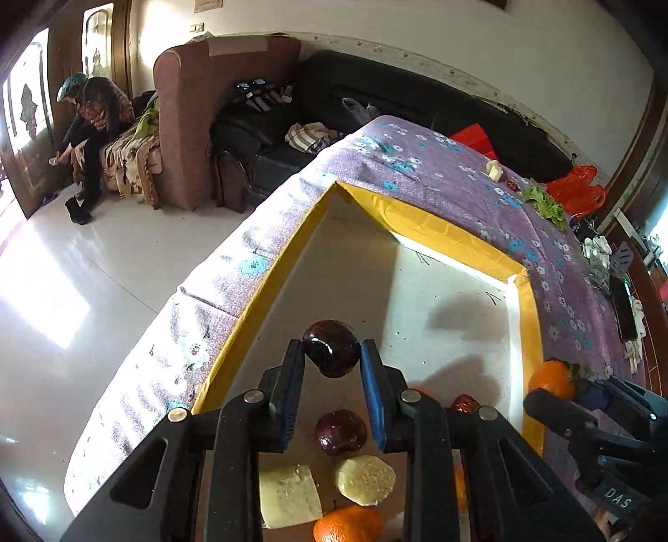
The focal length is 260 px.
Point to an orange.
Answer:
[349,525]

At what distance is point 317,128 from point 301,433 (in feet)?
3.827

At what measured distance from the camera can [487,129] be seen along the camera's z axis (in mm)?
1043

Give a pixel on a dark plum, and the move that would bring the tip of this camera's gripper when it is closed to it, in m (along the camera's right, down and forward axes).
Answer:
(340, 432), offset (0.005, 0.048, -0.007)

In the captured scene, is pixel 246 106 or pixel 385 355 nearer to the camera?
pixel 385 355

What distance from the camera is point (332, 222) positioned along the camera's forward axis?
0.243 meters

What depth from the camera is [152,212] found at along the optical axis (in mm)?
1199

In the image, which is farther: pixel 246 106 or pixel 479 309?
pixel 246 106

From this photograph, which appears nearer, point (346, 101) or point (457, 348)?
point (457, 348)

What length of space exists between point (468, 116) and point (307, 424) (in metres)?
1.530

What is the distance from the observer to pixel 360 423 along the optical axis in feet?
0.428

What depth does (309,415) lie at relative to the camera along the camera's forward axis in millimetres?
145

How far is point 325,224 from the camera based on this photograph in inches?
9.35

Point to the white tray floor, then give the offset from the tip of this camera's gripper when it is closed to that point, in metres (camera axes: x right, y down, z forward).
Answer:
(439,292), offset (0.100, -0.024, 0.095)

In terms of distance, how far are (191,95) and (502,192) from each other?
1.141 m

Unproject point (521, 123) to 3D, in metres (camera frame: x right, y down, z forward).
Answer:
(1.110, -0.927, 0.986)

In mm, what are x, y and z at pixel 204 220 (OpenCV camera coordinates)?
(-686, -319, 1226)

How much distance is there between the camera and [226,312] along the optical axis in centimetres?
16.9

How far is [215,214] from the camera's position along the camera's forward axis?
1.262m

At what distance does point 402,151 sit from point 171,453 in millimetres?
488
